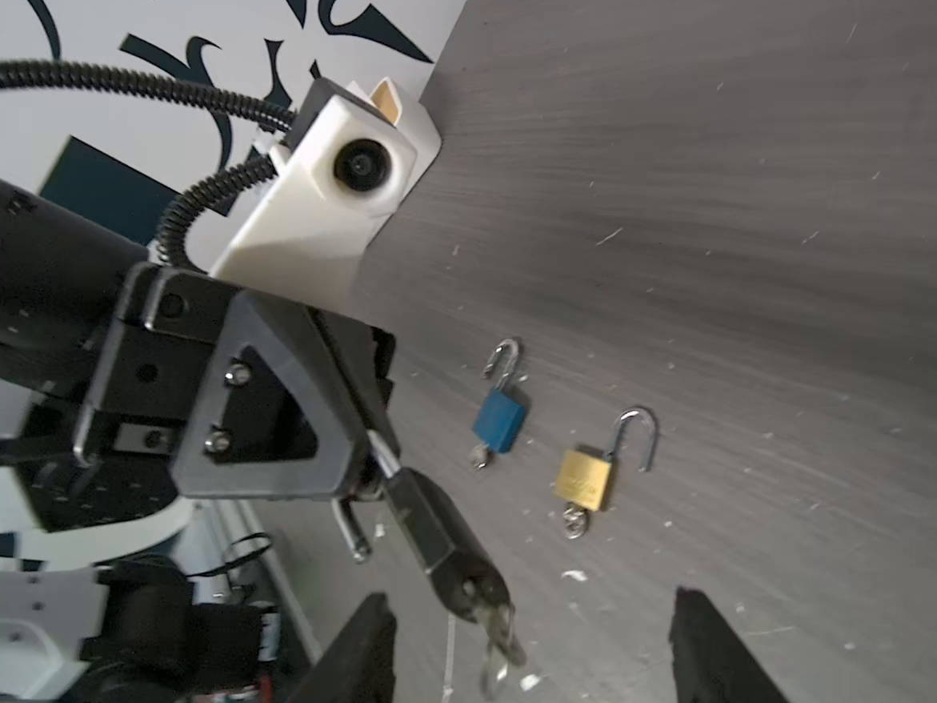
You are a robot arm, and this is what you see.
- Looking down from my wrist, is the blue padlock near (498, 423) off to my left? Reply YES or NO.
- YES
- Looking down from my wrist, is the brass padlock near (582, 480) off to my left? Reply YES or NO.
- NO
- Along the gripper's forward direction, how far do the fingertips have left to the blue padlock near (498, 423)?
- 24.6 centimetres from the fingertips.
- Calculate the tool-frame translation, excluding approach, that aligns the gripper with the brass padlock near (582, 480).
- You'd move 3.1 centimetres right and 14.2 centimetres down.
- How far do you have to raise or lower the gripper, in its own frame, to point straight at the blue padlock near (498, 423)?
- It's 15.1 centimetres down in the gripper's frame.
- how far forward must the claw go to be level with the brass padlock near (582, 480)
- Something like 18.3 centimetres.
